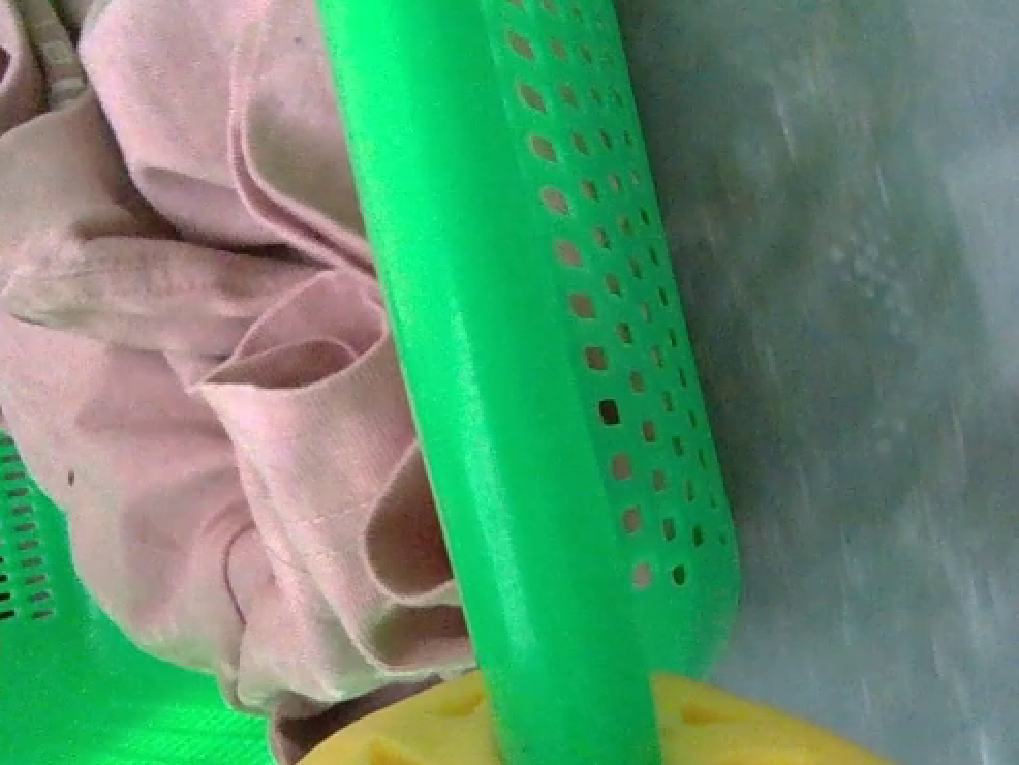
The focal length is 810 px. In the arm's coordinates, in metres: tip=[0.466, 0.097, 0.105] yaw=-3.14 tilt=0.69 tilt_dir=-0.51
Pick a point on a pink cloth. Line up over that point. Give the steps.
Pink cloth: at (158, 298)
Spot straight below the gripper: (854, 536)
Offset right in the image ~ -0.133 m
Offset up in the image ~ 0.047 m
Image right, in the arm's axes = (cos(yaw), sin(yaw)) = (cos(-3.14), sin(-3.14)) = (-1.000, -0.002)
Image up, in the arm's axes = (-sin(yaw), cos(yaw)) = (0.002, -1.000)
Move = offset right * image right + offset up * image up = -0.133 * (-1.000, -0.002) + 0.047 * (0.002, -1.000) = (0.133, -0.047) m
Target = tip + move = (0.466, 0.097) + (0.133, -0.047) = (0.599, 0.050) m
Distance to move = sqrt(0.133**2 + (-0.047)**2) = 0.141 m
Lined up already (within 0.02 m)? 0.141 >= 0.02, so no
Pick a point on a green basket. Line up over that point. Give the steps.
Green basket: at (499, 156)
Spot straight below the gripper: (854, 536)
Offset right in the image ~ 0.005 m (measured parallel to the ground, though from here the point appears left of the landing spot)
Offset up in the image ~ 0.059 m
Image right, in the arm's axes = (cos(yaw), sin(yaw)) = (cos(-3.14), sin(-3.14)) = (-1.000, -0.002)
Image up, in the arm's axes = (-sin(yaw), cos(yaw)) = (0.002, -1.000)
Move = offset right * image right + offset up * image up = 0.005 * (-1.000, -0.002) + 0.059 * (0.002, -1.000) = (-0.005, -0.059) m
Target = tip + move = (0.466, 0.097) + (-0.005, -0.059) = (0.461, 0.038) m
Distance to move = sqrt((-0.005)**2 + (-0.059)**2) = 0.059 m
Lined up already (within 0.02 m)? 0.059 >= 0.02, so no
